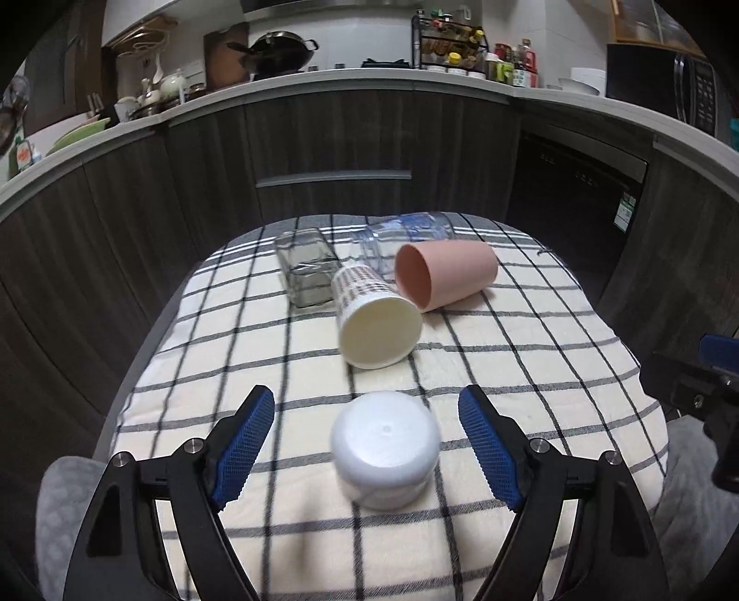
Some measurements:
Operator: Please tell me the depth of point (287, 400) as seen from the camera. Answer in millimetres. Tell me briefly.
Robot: Point (287, 400) has a depth from the camera of 226 mm.
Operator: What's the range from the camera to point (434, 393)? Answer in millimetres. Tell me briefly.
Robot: The camera sees point (434, 393) at a depth of 230 mm.
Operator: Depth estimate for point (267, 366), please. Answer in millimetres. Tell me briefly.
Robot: Looking through the camera, point (267, 366) is about 252 mm away.
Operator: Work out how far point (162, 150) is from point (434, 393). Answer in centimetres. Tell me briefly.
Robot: Going straight from point (162, 150) to point (434, 393) covers 126.4 cm.
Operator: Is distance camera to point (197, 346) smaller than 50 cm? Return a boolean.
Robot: true
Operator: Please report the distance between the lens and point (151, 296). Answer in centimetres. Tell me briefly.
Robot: Point (151, 296) lies at roughly 84.1 cm from the camera.
